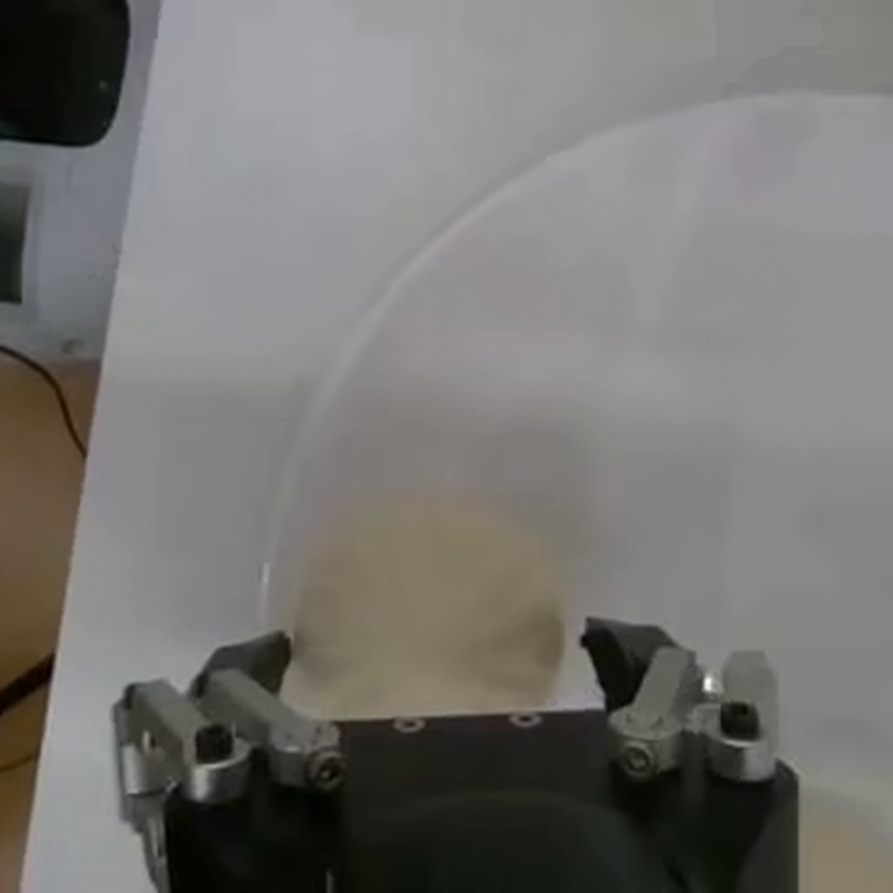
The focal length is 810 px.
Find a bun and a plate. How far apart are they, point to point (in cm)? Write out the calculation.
Bun: at (428, 603), depth: about 24.3 cm
Plate: at (780, 365), depth: about 24.4 cm
Offset across the image: about 12.9 cm
Depth offset = 24.4 - 24.3 = 0.1 cm
Distance = sqrt(offset across the image^2 + depth offset^2) = sqrt(12.9^2 + 0.1^2) = 12.9 cm
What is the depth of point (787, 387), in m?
0.245
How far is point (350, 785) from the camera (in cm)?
14.3
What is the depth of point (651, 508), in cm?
25.1
